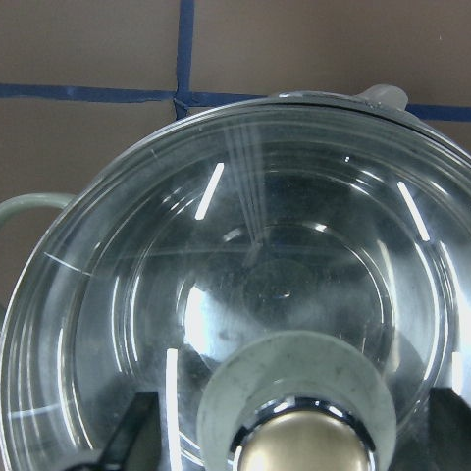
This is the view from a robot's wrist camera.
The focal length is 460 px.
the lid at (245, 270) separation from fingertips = 135 mm
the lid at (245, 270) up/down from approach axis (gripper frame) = up by 21 mm
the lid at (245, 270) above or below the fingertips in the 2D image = above
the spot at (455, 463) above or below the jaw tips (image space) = below
